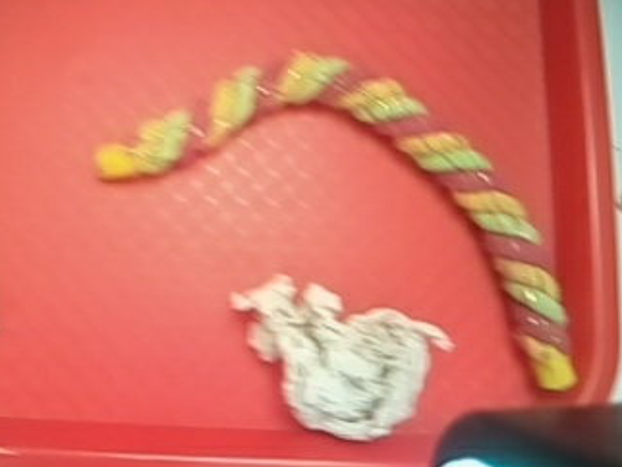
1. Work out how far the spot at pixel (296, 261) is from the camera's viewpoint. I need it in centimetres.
about 24.2 cm
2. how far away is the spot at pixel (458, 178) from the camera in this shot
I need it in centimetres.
about 25.1 cm
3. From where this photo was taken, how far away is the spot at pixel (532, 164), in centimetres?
about 27.0 cm
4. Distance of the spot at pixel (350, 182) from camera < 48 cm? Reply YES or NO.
YES
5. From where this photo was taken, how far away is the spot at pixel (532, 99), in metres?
about 0.275 m
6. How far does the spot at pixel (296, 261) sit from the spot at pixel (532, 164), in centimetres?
about 10.4 cm
